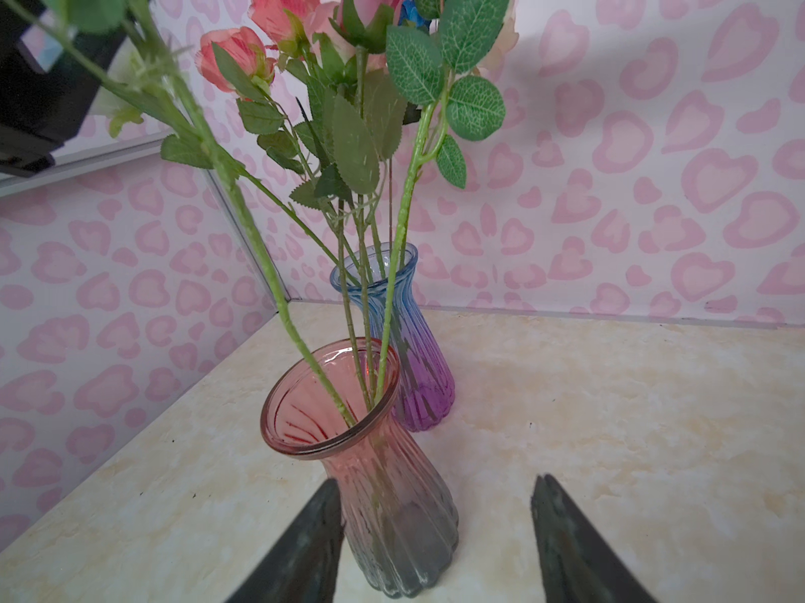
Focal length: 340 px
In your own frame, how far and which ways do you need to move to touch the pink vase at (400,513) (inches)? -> left: 1.0 inches, down: 6.8 inches, forward: 4.2 inches
